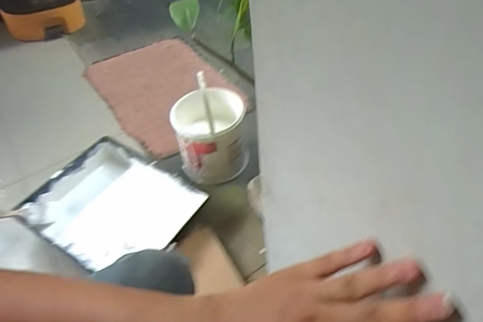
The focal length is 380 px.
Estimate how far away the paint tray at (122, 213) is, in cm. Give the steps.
Endpoints: (65, 166), (167, 248)
True size ≈ 31.8 cm
Size in the image = √((167 − 65)² + (248 − 166)²) = 131 px
Distance = focal length × true size / size in the image = 380 × 31.8 / 131 = 92.2 cm
